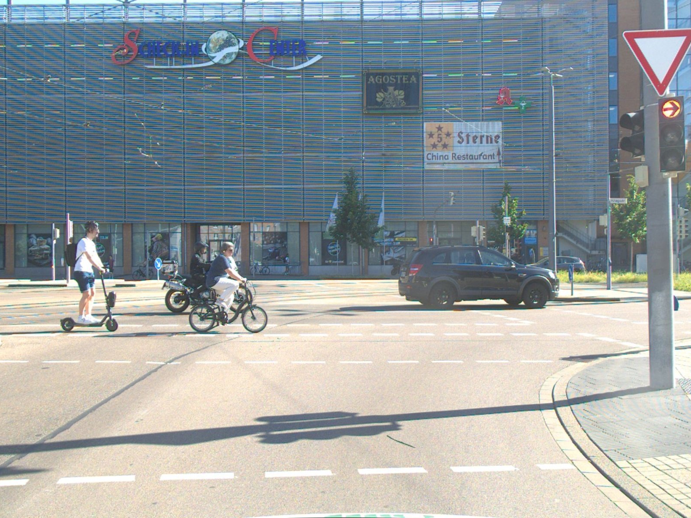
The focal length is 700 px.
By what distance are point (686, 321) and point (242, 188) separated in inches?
1978

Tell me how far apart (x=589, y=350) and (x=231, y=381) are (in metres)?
6.22

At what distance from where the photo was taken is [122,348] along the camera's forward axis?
10988mm

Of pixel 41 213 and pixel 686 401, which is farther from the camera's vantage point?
pixel 41 213

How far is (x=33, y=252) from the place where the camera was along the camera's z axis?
208 ft

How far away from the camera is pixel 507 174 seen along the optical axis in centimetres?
6239

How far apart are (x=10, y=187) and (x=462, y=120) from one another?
4122cm

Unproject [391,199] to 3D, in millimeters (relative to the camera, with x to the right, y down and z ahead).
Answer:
(4152, -5115, 62412)

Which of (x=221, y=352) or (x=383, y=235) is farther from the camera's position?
(x=383, y=235)

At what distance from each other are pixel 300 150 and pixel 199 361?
53689 millimetres

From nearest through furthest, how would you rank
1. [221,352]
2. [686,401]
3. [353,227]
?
[686,401]
[221,352]
[353,227]

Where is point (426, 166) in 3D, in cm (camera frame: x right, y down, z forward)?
(726, -789, 6238)

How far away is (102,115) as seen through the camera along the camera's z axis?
205 ft

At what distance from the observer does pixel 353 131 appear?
205ft

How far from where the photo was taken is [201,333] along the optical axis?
13.4 meters

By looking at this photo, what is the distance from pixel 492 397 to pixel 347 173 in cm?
5534

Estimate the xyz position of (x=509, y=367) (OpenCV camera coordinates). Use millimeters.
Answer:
(2318, 1458, 9889)

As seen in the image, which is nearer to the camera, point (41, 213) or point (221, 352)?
point (221, 352)

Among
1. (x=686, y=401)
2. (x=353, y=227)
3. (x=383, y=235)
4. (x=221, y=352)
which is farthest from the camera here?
(x=383, y=235)

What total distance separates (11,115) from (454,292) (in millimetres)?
56735

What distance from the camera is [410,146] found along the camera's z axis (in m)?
62.4

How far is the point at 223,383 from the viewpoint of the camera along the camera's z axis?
836 cm

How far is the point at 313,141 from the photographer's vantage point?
62.8 meters
